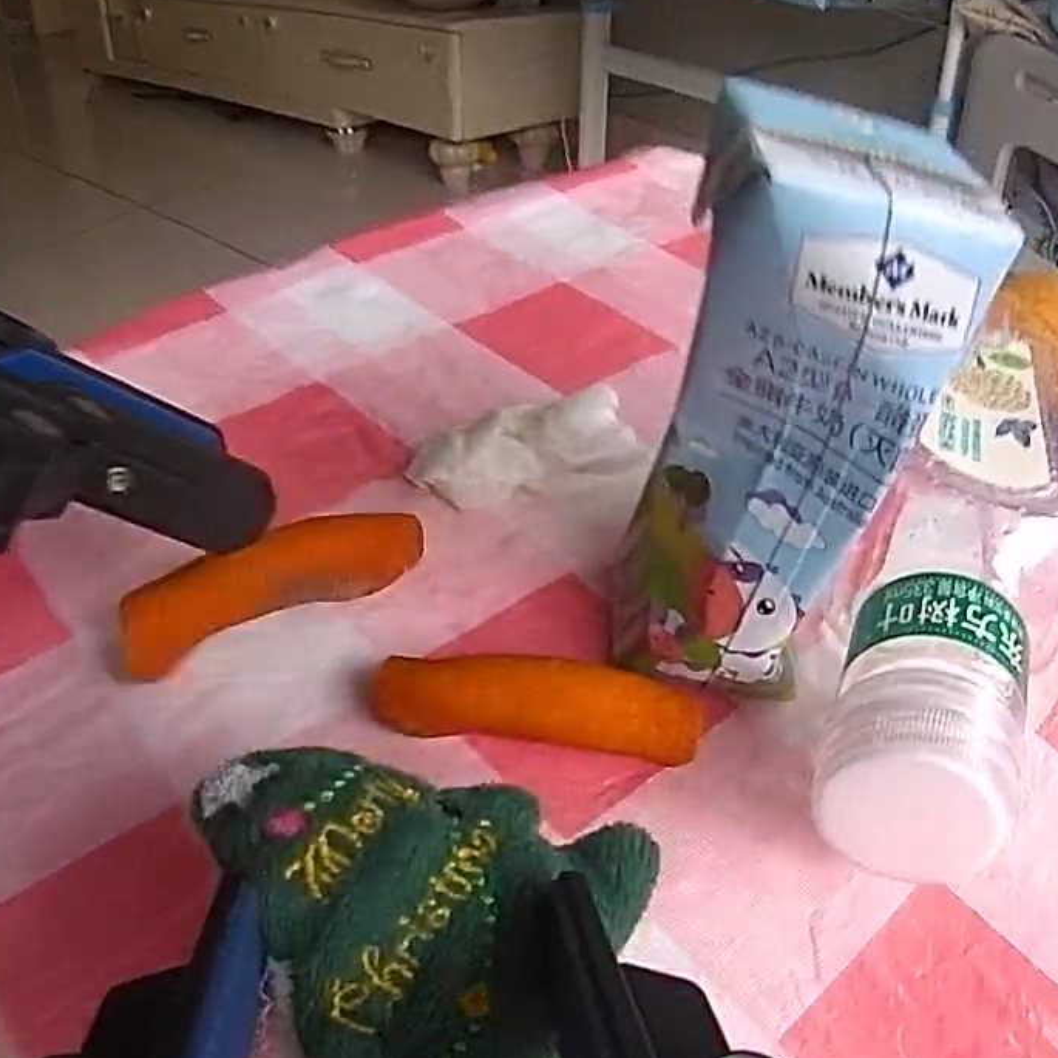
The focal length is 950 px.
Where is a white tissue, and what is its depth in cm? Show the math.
Position in the image: (527, 445)
Edges: (413, 480), (621, 421)
Size in the image = √((621 - 413)² + (480 - 421)²) = 216 px
Actual size ≈ 5.9 cm
Distance = focal length × actual size / size in the image = 950 × 5.9 / 216 = 25.9 cm
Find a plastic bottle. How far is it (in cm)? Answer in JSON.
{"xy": [964, 564], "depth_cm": 16.2}
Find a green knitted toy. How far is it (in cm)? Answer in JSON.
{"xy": [399, 885], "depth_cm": 11.7}
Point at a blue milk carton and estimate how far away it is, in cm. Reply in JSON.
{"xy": [862, 250], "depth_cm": 11.4}
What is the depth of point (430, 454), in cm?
24.7
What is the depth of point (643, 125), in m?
1.421
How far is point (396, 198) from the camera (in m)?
1.414
